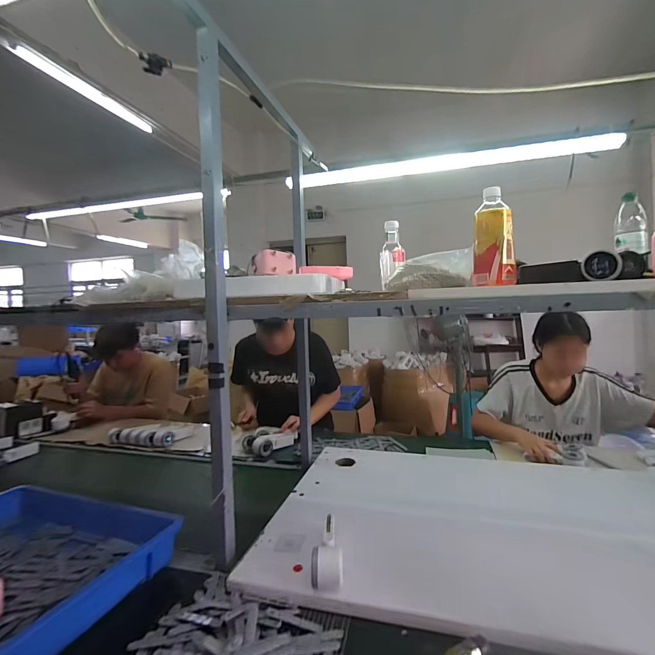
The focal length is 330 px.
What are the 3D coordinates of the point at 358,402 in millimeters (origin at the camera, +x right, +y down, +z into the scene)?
(260, 586, 2688)

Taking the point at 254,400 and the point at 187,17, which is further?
the point at 254,400

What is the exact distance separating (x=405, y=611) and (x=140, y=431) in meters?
1.26

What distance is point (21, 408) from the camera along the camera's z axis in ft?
5.88

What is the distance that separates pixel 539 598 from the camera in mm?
557

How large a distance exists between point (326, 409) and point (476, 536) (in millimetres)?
907

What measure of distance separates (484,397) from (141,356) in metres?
1.79

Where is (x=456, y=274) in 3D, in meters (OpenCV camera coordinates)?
(0.251, -0.103, 0.615)

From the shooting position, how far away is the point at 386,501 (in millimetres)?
846

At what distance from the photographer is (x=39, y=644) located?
54.2 centimetres

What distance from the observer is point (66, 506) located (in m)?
0.95

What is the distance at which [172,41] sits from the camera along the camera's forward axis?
64.9cm

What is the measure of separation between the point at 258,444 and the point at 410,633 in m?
0.79

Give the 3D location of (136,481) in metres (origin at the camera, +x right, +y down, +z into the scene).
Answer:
(-0.702, 0.567, 1.338)

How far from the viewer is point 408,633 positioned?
0.54m

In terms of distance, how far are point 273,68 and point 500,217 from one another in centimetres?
67.5

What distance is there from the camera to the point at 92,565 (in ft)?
2.46

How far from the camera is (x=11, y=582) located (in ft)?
2.33

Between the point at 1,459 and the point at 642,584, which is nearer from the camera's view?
the point at 642,584

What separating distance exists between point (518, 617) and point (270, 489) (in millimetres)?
770

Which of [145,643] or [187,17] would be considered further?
[187,17]

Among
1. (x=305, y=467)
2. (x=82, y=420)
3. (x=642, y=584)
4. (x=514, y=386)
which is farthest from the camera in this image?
(x=82, y=420)

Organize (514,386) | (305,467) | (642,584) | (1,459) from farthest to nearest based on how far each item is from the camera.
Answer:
(1,459)
(514,386)
(305,467)
(642,584)
